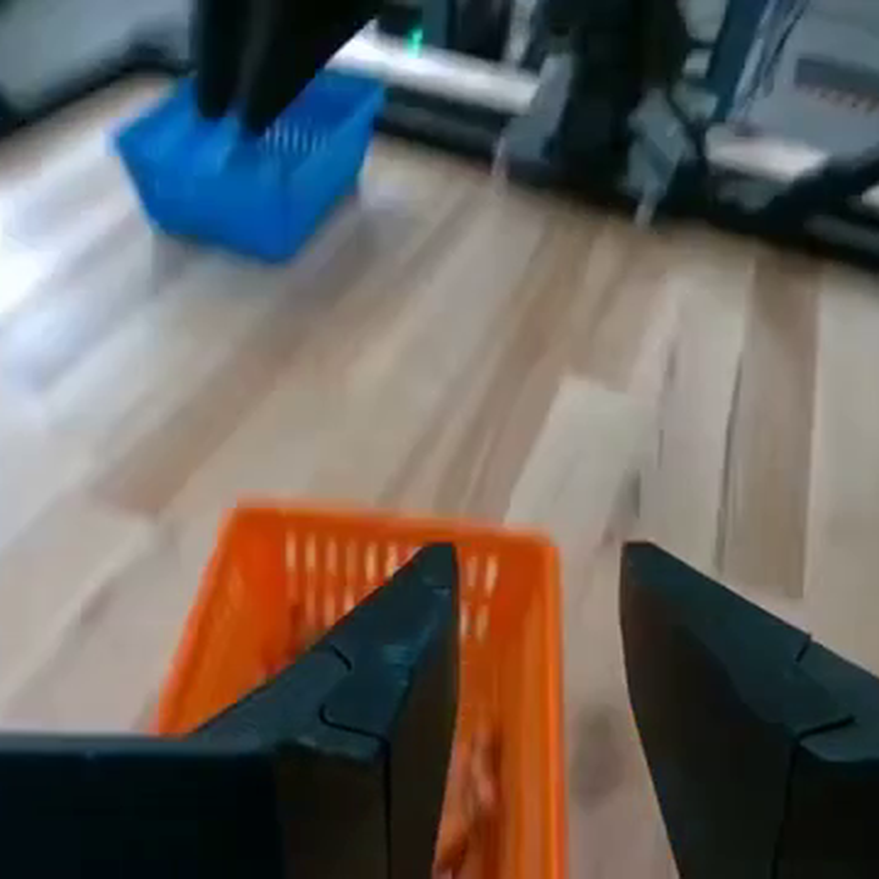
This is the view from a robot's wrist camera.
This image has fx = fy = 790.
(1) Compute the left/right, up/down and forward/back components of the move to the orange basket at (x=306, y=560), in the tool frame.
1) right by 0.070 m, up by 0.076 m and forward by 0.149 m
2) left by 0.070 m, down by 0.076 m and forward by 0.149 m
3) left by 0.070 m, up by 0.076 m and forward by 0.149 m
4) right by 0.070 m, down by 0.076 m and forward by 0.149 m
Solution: 2
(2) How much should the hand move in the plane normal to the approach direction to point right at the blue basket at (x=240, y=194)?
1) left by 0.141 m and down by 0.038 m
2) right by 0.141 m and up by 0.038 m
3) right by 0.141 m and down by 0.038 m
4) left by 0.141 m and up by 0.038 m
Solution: 4
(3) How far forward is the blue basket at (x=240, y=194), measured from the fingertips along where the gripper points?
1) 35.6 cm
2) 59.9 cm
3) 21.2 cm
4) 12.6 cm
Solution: 1
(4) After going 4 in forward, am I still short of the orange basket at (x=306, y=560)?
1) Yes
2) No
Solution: 1
